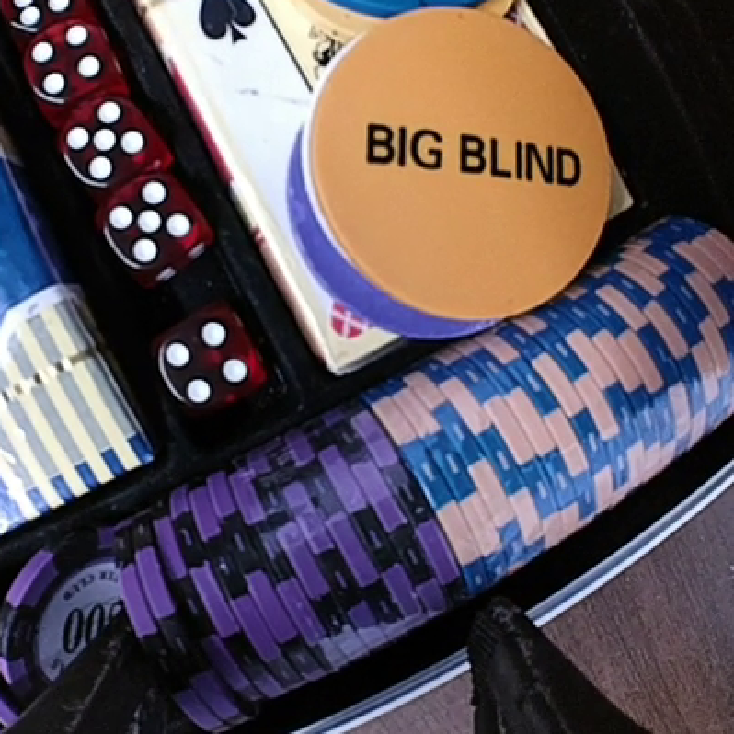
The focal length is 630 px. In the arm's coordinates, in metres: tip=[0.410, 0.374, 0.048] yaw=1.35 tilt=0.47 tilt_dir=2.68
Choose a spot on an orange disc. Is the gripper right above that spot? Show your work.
Orange disc: at (460, 155)
Going straight down, the gripper lands at: (318, 633)
Offset right in the picture ≈ 0.020 m
Offset up in the picture ≈ 0.075 m
Picture right, in the arm's axes = (cos(yaw), sin(yaw)) = (cos(1.35), sin(1.35)) = (0.219, 0.976)
Picture up, in the arm's axes = (-sin(yaw), cos(yaw)) = (-0.976, 0.219)
Move = offset right · picture right + offset up · picture up = 0.020 · (0.219, 0.976) + 0.075 · (-0.976, 0.219) = (-0.069, 0.036) m
New position = tip + move = (0.410, 0.374) + (-0.069, 0.036) = (0.341, 0.410) m
Length of the move = √((-0.069)² + 0.036²) = 0.078 m
Lined up (within 0.02 m)? 0.078 ≥ 0.02, so no
